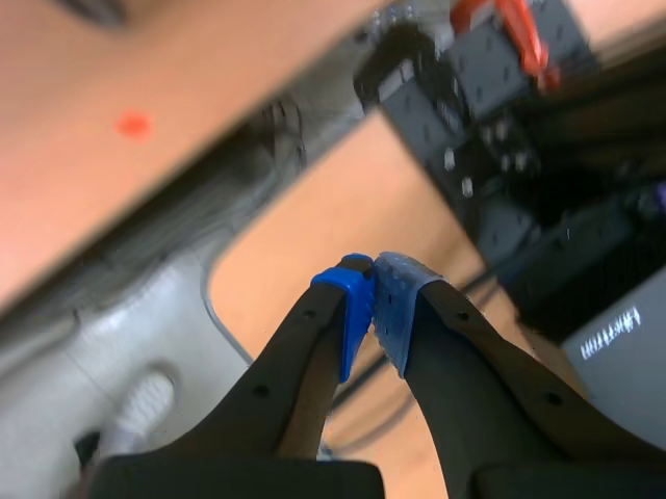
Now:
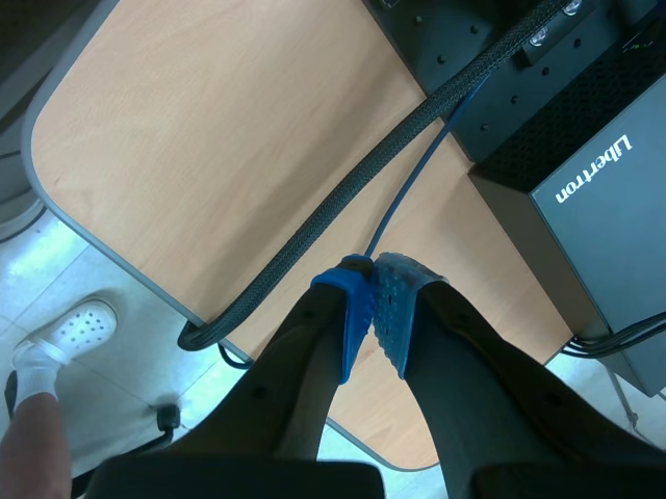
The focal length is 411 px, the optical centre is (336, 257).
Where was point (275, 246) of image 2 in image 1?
[361, 361]
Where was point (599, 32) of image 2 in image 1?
[617, 227]
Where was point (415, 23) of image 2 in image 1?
[479, 215]
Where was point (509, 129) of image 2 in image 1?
[547, 290]
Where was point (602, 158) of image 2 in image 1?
[618, 327]
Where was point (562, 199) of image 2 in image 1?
[586, 356]
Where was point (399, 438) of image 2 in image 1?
out of view
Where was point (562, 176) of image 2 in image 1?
[587, 334]
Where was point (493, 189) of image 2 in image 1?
[534, 337]
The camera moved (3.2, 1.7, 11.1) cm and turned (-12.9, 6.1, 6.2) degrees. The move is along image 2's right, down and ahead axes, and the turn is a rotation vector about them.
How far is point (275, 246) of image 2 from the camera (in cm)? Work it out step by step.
In image 1: (361, 361)
Lens distortion: small
Corrected for the turn = (361, 361) rotated by (12.9, -6.1, -6.2) degrees = (323, 265)
Shift in x = 323 - 275 = 48 px
Pixels from centre = 323 - 336 = -13 px
Depth = (focal length * move right - pixels from centre * move ahead) / shift = (411 * 3.2 - (-13) * 11.1) / 48 = (1315.2 - (-144.3)) / 48 = 1459.5 / 48 = 30.4 cm
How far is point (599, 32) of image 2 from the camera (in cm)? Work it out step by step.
In image 1: (617, 227)
Lens distortion: small
Corrected for the turn = (617, 227) rotated by (12.9, -6.1, -6.2) degrees = (559, 108)
Shift in y = 108 - 32 = 76 px
Pixels from centre = 108 - 257 = -149 px
Depth = (focal length * move down - pixels from centre * move ahead) / shift = (411 * 1.7 - (-149) * 11.1) / 76 = (698.7 - (-1653.9)) / 76 = 2352.6 / 76 = 31.0 cm
